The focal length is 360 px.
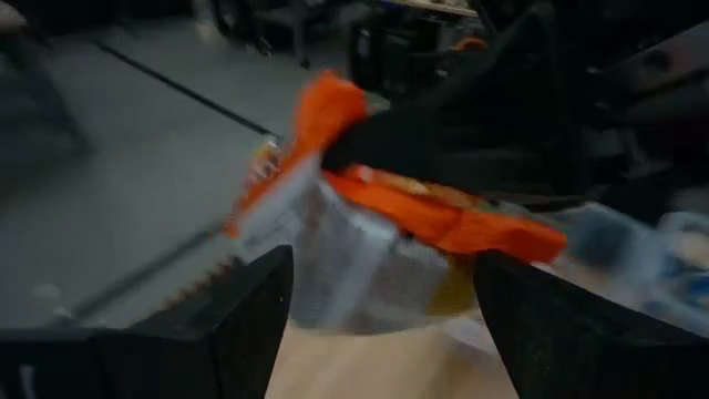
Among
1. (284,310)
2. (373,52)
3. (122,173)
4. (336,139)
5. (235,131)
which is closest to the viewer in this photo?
(284,310)

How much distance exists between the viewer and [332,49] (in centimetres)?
408.5

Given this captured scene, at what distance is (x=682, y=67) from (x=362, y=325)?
0.388 feet

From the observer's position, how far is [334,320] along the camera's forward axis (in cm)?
12.5

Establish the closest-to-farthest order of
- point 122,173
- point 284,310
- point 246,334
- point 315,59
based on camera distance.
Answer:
point 246,334 → point 284,310 → point 122,173 → point 315,59

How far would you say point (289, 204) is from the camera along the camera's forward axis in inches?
4.66

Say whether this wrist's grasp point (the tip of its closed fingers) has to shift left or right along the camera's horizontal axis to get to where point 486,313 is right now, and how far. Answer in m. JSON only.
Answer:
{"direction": "right", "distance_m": 0.026}

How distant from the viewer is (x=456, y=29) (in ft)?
9.243

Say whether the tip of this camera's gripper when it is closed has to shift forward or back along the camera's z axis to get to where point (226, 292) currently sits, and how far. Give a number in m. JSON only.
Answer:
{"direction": "back", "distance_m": 0.036}

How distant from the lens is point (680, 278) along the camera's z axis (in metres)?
0.398

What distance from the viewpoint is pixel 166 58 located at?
383.8 centimetres

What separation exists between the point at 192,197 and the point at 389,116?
2191 millimetres

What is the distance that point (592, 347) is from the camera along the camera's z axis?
0.200 feet

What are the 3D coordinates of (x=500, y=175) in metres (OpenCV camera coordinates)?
(0.046, -0.009, 0.116)

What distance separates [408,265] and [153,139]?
2.910 meters

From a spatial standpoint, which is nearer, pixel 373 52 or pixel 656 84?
pixel 656 84

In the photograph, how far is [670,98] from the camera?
0.320 ft

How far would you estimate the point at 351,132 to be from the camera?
116 millimetres

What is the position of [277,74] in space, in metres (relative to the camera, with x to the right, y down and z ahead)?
(-0.784, -1.267, 3.541)

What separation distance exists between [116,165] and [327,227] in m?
2.703

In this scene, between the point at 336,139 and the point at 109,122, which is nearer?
the point at 336,139

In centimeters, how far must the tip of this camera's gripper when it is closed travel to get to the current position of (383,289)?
0.9

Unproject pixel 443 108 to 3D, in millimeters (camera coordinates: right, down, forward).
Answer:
(28, -31, 116)

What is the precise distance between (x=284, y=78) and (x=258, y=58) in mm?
631

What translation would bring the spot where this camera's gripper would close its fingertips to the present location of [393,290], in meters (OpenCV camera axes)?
(0.001, 0.008, 0.002)

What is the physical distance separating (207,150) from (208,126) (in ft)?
1.113

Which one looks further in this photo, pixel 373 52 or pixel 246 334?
pixel 373 52
